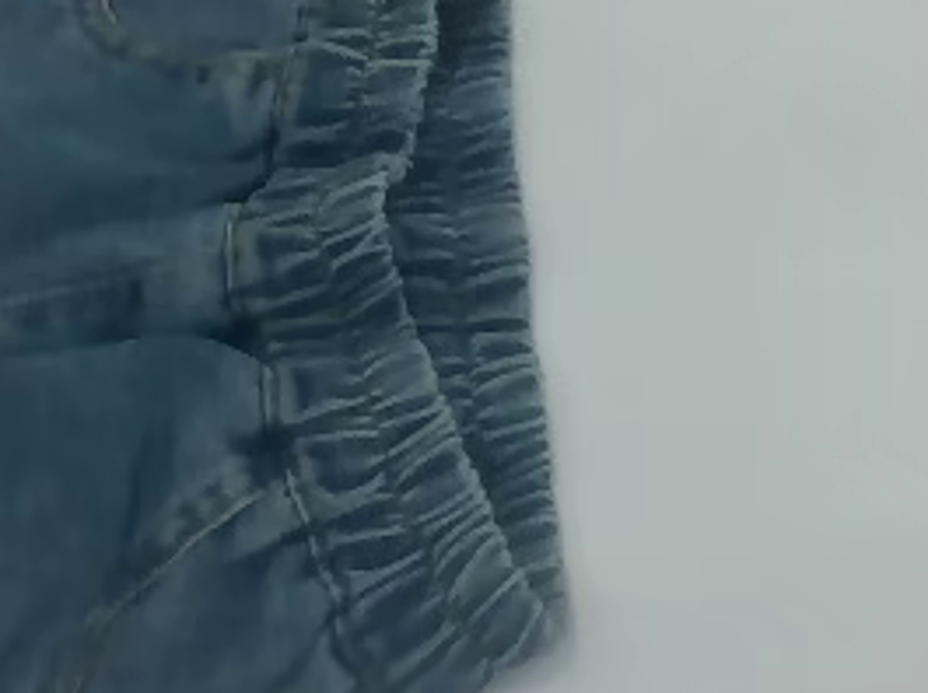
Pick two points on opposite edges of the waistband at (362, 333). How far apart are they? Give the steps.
Physical size ≈ 6.8 cm
Endpoints: (261, 343), (526, 317)
Apparent size = √((526 - 261)² + (343 - 317)²) = 266 px
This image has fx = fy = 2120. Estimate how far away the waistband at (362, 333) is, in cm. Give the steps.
Distance = focal length · physical size / apparent size = 2120 · 6.8 / 266 = 54.2 cm
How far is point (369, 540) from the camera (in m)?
0.503
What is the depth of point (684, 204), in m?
0.555
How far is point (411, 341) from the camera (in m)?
0.535
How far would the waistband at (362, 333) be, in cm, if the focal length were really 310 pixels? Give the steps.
Distance = focal length · physical size / apparent size = 310 · 6.8 / 266 = 7.9 cm
